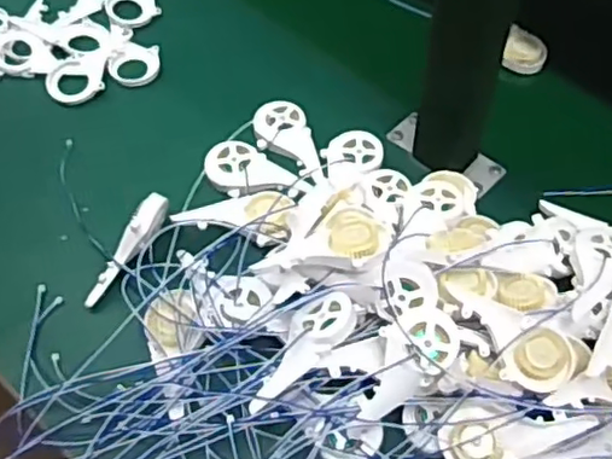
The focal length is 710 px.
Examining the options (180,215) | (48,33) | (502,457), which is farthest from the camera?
(48,33)

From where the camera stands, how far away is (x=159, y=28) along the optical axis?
701 millimetres

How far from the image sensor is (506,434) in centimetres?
42.8

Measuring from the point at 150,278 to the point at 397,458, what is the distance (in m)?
0.213

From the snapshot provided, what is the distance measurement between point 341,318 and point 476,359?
0.309 feet

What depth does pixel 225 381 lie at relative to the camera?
1.582ft

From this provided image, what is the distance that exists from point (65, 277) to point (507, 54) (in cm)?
44.2

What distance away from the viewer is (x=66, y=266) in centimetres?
54.7

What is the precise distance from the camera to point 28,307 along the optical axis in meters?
0.525

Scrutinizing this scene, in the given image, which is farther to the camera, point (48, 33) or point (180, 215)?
point (48, 33)

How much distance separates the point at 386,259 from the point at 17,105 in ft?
1.253

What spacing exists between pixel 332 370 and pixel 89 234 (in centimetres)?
23.2

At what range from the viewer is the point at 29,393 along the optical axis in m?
0.491

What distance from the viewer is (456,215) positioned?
526mm

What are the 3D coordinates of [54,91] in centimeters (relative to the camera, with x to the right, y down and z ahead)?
(-22.4, -12.3, 65.4)

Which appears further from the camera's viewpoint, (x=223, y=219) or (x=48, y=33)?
(x=48, y=33)

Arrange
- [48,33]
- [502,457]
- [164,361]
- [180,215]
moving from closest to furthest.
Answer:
[502,457], [164,361], [180,215], [48,33]

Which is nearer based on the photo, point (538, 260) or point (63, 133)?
point (538, 260)

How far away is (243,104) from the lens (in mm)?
651

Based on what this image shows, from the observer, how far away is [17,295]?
53.1cm

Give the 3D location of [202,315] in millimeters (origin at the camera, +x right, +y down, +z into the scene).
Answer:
(-72, 60, 497)

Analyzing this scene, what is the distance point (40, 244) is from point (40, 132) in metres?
0.122

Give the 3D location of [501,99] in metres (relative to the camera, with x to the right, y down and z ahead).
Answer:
(0.191, -0.127, 0.687)
